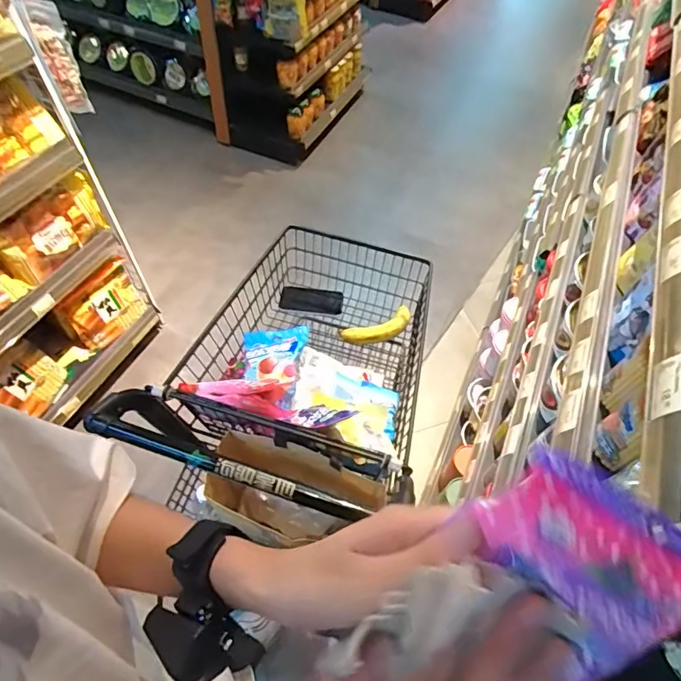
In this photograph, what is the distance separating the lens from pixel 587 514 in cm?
22.5

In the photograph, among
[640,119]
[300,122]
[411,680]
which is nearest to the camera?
[411,680]

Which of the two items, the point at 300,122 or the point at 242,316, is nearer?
the point at 242,316

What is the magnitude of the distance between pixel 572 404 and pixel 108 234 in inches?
58.14

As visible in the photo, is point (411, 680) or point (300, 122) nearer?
point (411, 680)

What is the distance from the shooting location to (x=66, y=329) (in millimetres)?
1589

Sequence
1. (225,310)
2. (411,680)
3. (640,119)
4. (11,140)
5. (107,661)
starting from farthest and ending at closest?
(11,140) > (640,119) > (225,310) > (107,661) > (411,680)

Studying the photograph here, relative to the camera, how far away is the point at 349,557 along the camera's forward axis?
260mm

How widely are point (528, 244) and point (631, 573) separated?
195.8cm

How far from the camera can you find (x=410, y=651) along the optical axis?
227 mm

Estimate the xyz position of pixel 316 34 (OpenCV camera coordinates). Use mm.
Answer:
(-115, -1474, 2259)

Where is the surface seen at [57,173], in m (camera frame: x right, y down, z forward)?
(-0.788, -0.464, 1.302)

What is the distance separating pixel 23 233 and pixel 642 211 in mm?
1483

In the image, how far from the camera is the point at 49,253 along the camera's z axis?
1373mm

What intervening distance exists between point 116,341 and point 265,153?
1.376 metres

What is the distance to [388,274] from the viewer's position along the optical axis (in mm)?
1129

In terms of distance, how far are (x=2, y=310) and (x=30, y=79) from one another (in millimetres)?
616

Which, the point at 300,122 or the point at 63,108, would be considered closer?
the point at 63,108

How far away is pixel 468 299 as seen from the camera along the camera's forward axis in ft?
7.313

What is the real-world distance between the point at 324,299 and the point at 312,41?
1.723 meters

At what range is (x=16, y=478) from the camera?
0.269 metres

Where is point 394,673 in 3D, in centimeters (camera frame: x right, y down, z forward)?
(2.6, 16.4, 23.0)

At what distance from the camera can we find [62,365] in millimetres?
1641
